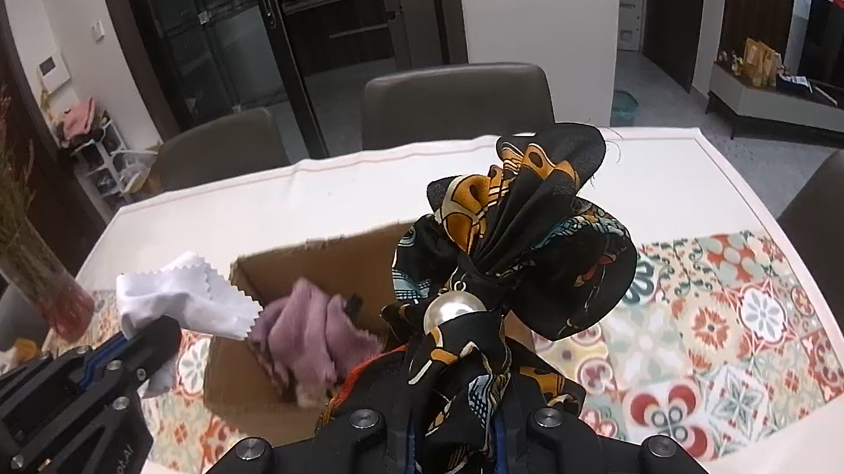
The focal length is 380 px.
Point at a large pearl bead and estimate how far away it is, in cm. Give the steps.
Position in the image: (450, 313)
Edge pixels: (424, 318), (475, 297)
Size in pixels = √((475 − 424)² + (318 − 297)²) = 55 px
Actual size ≈ 1.5 cm
Distance from the camera = focal length × actual size / size in pixels = 380 × 1.5 / 55 = 10.4 cm
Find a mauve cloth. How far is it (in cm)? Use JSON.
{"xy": [313, 340], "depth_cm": 29.7}
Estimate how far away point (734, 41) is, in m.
1.677
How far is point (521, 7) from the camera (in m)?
1.155
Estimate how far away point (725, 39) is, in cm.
170.2
